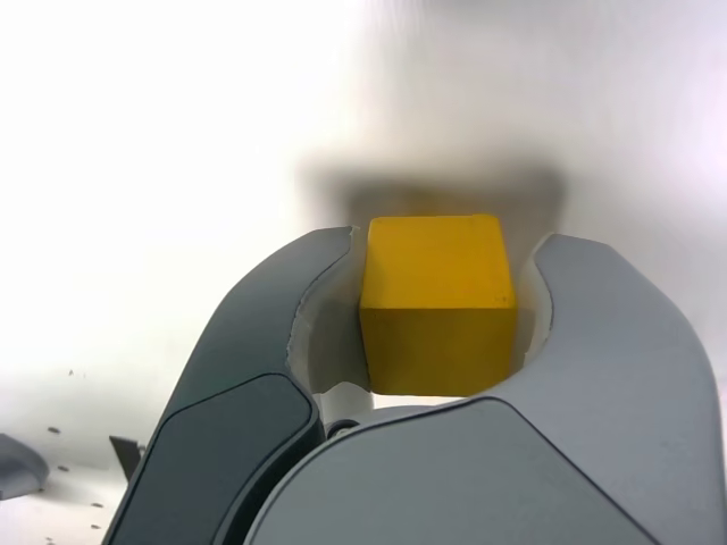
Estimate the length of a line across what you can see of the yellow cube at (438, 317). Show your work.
Actual span ≈ 5.1 cm
Endpoints: (435, 216), (441, 394)
Span in the image = √((441 − 435)² + (394 − 216)²) = 178 px
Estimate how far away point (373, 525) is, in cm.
5.0
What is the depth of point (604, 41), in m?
0.12
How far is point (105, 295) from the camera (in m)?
0.21
